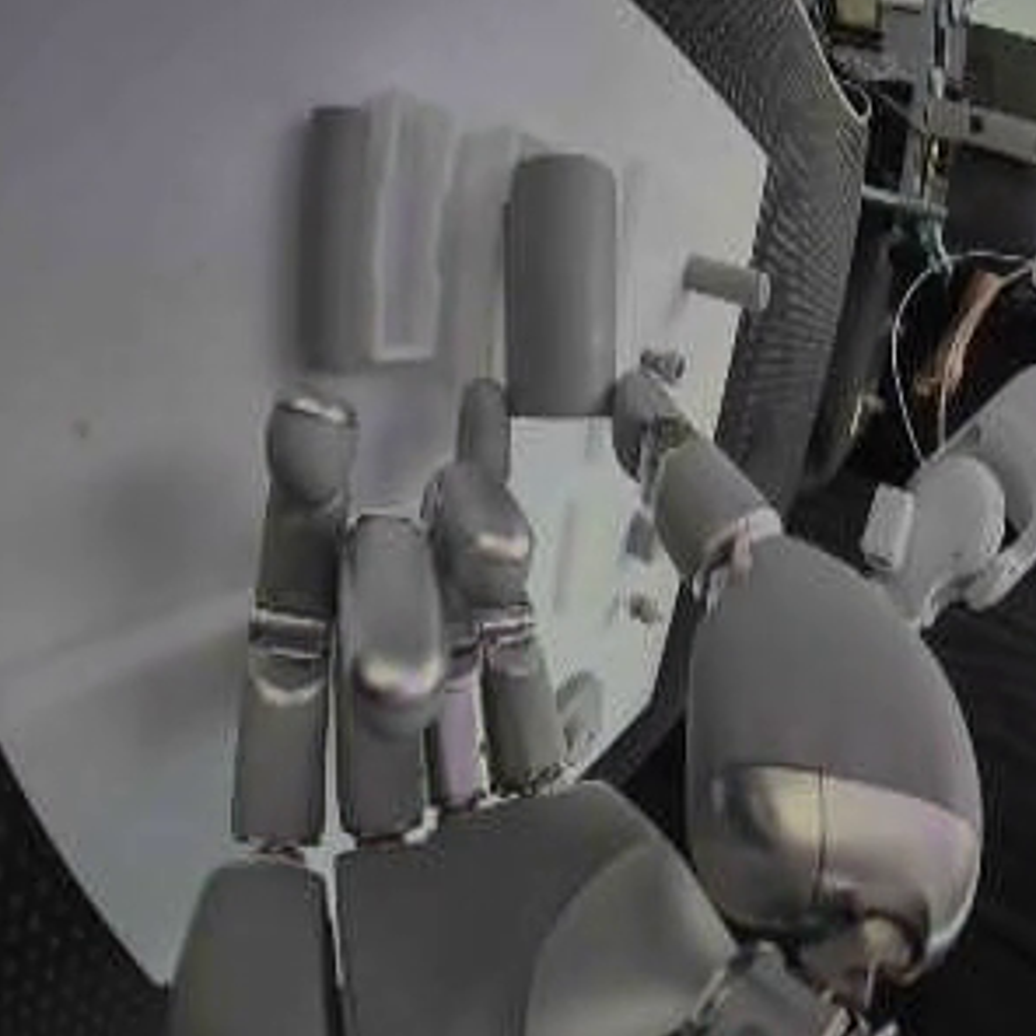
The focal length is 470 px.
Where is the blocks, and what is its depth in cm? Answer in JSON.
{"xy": [386, 236], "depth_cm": 10.5}
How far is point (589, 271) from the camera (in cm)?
12.4
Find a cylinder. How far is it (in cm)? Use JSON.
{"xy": [558, 285], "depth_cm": 12.3}
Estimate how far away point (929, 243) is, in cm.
94.9
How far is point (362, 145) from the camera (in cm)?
9.4
